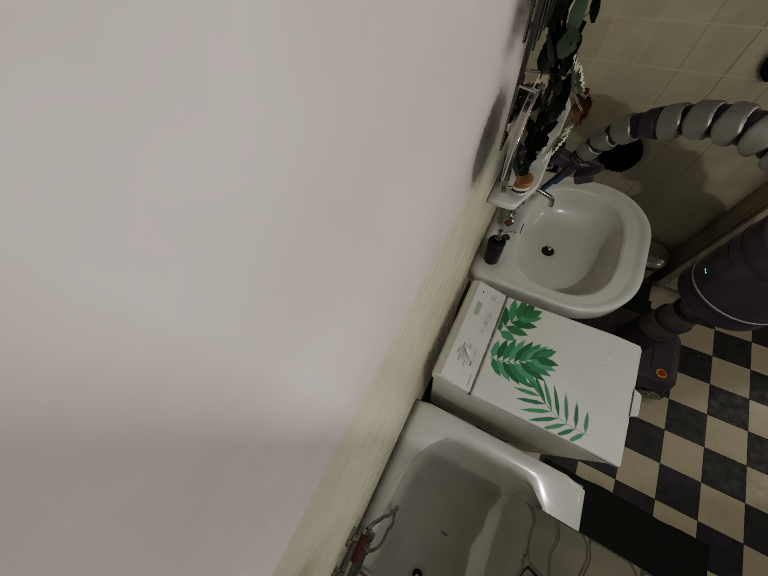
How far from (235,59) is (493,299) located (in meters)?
1.123

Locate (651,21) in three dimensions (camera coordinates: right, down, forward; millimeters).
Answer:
(1004, -1000, 1114)

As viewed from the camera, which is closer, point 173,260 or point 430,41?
point 173,260

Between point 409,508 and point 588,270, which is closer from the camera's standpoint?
point 588,270

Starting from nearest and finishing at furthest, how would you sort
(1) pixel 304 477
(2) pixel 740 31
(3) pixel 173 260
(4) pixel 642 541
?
(3) pixel 173 260 < (1) pixel 304 477 < (2) pixel 740 31 < (4) pixel 642 541

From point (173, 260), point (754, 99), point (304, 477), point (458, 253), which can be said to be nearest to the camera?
point (173, 260)

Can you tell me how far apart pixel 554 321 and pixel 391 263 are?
97.2cm

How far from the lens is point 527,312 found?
109.8cm

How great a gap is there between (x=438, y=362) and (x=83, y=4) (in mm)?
1047

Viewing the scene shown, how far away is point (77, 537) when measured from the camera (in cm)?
11.2

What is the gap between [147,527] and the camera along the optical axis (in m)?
0.143

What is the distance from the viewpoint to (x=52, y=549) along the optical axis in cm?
10.5

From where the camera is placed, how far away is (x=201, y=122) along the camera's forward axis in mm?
97

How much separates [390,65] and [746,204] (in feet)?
6.980

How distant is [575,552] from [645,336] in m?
1.098

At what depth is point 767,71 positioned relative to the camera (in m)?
1.065

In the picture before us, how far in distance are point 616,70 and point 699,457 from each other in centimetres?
194.1

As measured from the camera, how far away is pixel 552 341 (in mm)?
1038

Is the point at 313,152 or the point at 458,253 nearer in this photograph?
the point at 313,152

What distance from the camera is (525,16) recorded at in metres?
0.452

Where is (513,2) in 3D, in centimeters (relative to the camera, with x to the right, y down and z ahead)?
(16.0, -35.2, 36.6)

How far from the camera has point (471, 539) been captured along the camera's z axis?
137.9 cm

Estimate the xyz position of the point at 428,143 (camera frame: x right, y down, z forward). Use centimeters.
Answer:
(4.3, -14.0, 28.7)
